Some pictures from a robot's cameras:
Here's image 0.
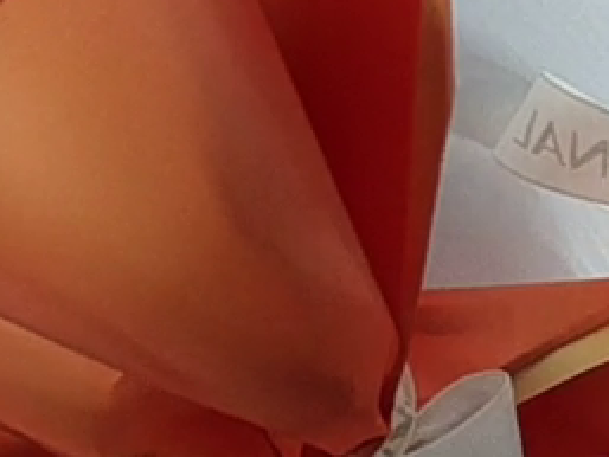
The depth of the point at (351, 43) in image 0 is 5 inches.
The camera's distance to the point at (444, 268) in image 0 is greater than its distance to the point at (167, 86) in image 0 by 5 inches.
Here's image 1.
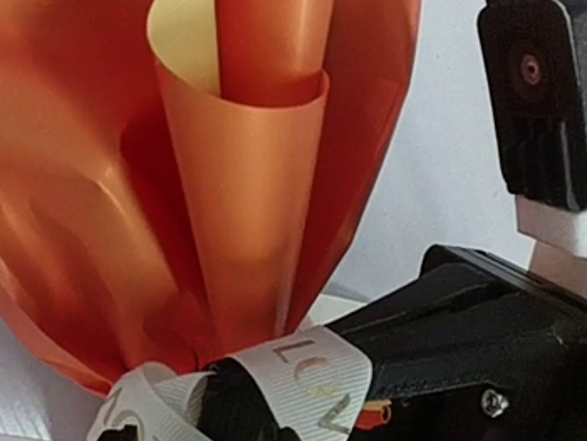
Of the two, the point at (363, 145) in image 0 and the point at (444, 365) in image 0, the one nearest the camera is the point at (363, 145) in image 0.
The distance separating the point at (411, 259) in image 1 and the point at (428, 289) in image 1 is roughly 7 inches.
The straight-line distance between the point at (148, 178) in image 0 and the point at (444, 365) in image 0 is 3 inches.
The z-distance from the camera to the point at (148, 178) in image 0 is 3 inches.
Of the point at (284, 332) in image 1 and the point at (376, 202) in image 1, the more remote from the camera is the point at (376, 202) in image 1.
